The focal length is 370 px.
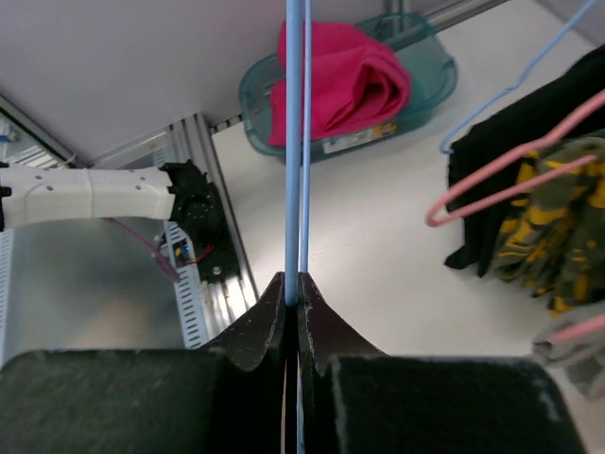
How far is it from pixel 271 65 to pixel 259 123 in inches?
5.10

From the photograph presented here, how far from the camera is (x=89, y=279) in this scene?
68.3 cm

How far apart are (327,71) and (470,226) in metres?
0.369

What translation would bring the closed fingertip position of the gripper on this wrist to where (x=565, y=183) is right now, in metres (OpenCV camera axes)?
(0.194, -0.053, 0.115)

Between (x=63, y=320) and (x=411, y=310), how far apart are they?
0.597 m

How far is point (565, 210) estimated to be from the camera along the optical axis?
0.980ft

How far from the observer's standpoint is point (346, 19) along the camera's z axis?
0.731 meters

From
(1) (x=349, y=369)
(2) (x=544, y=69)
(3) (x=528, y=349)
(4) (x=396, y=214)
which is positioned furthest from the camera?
(2) (x=544, y=69)

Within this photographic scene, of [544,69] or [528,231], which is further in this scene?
[544,69]

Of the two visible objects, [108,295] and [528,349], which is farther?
[108,295]

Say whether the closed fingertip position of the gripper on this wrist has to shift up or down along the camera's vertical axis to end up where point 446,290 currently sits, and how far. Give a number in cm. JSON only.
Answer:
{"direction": "down", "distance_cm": 6.5}

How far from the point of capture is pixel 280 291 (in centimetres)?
11.8

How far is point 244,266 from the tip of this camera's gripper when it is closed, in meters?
0.477

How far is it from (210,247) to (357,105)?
34.8 cm

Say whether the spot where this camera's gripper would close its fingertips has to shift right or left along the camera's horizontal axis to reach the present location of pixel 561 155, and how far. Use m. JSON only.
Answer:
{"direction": "right", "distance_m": 0.185}

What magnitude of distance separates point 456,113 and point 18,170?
65.6cm

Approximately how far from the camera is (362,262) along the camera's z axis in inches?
22.39

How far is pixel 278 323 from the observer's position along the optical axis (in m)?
0.093

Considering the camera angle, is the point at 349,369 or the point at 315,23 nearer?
the point at 349,369

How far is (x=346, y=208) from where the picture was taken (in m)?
0.617

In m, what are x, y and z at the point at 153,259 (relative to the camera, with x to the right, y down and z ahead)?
(-0.269, 0.053, 0.667)

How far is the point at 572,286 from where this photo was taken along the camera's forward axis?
398mm

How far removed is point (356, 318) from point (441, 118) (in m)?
0.385

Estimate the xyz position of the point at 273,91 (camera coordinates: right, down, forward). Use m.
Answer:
(-0.056, -0.271, 0.723)

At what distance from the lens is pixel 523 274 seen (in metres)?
0.431

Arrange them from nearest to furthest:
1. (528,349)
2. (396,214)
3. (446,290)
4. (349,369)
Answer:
(349,369), (528,349), (446,290), (396,214)

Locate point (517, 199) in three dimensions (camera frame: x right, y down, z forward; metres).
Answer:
(0.207, -0.030, 0.354)
